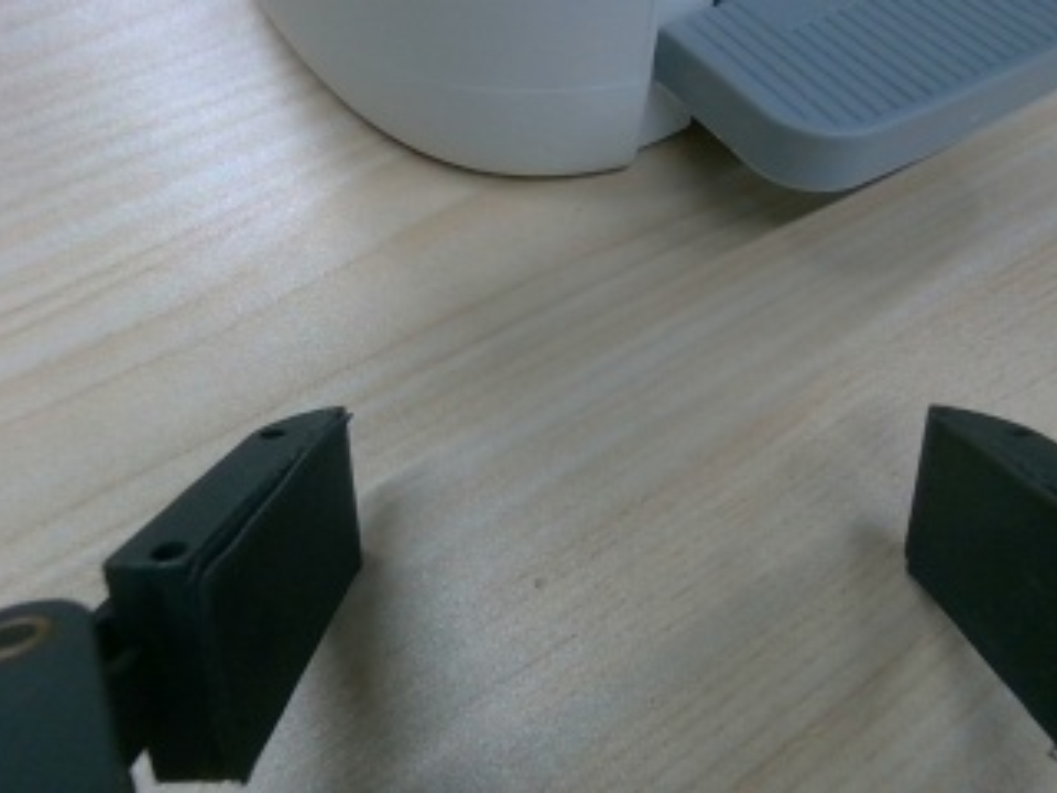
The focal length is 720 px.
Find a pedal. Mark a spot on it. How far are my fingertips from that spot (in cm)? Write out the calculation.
Where the fingertips would meet: at (639, 444), depth ≈ 11.4 cm
Pedal: at (870, 77), depth ≈ 11.0 cm
Forward = object depth - fingertip depth = 11.0 - 11.4 = -0.4 cm
Right of the fingertips ≈ 3.6 cm
Down from the fingertips ≈ -5.7 cm
Total distance = sqrt(forward^2 + right^2 + down^2) = sqrt((-0.4)^2 + 3.6^2 + (-5.7)^2) = 6.8 cm
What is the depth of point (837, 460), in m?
0.115
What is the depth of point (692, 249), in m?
0.136
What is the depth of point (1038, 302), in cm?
13.2
